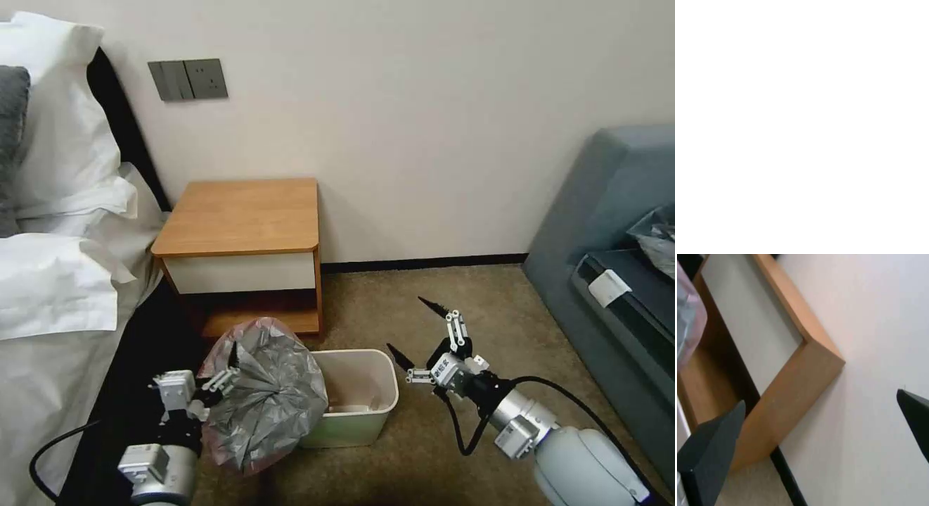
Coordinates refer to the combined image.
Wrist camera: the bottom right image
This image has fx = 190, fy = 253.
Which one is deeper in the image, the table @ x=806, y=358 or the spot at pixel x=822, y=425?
the spot at pixel x=822, y=425
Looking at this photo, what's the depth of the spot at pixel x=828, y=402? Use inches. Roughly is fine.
around 28 inches
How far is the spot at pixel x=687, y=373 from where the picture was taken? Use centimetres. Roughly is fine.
around 62 centimetres
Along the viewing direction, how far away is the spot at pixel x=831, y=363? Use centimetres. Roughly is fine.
around 57 centimetres
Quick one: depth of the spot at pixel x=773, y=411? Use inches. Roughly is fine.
around 21 inches
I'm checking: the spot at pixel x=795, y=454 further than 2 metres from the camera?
no
